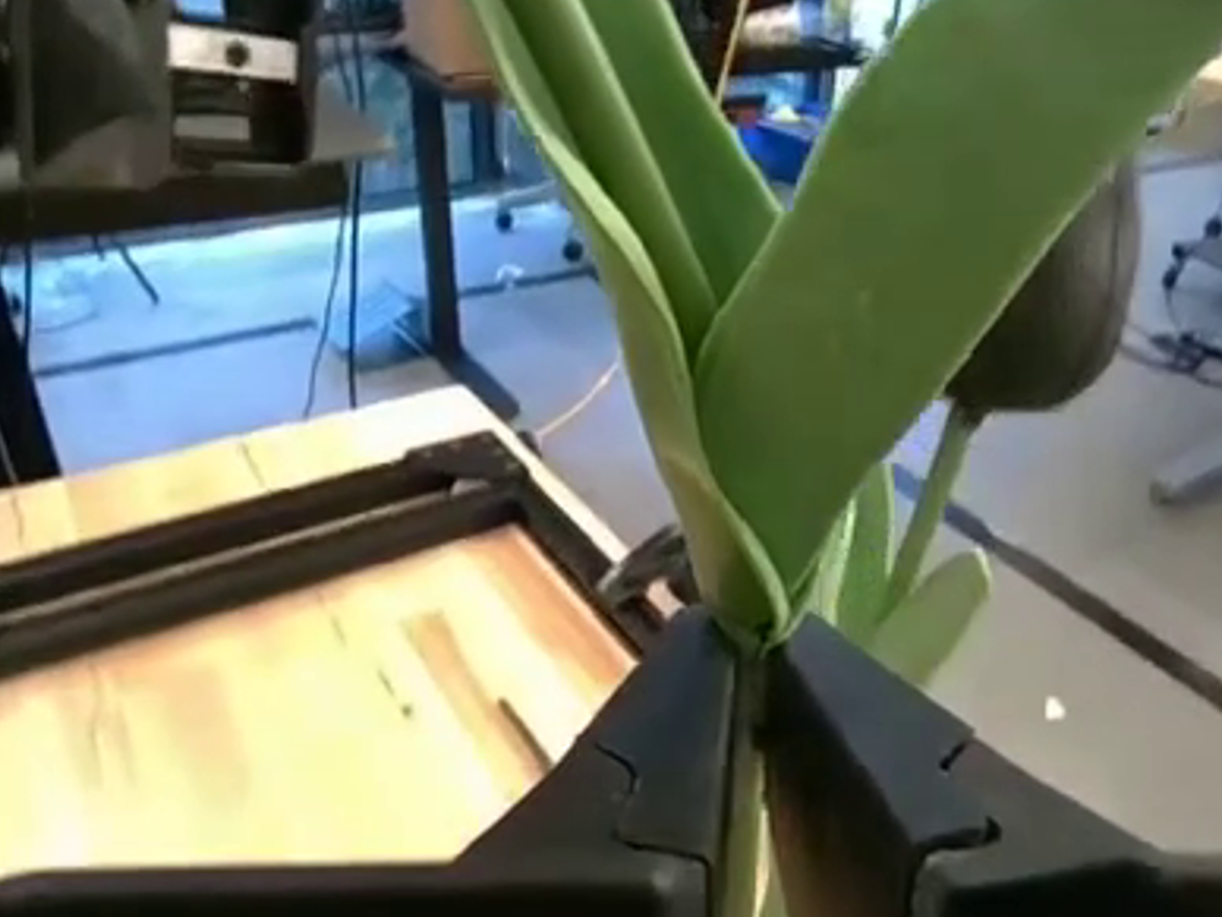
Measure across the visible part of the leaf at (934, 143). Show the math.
Real size: about 2.2 cm
Edge pixels: (859, 82), (1052, 239)
Size in the image = sqrt((1052 - 859)^2 + (239 - 82)^2) = 249 px
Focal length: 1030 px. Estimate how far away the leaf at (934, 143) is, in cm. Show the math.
Depth = focal length * real size / size in the image = 1030 * 2.2 / 249 = 9.1 cm
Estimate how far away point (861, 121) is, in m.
0.09
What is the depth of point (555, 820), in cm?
6.3
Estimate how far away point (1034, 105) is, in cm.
8.9
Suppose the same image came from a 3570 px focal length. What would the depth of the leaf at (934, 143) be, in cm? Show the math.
Depth = focal length * real size / size in the image = 3570 * 2.2 / 249 = 31.5 cm
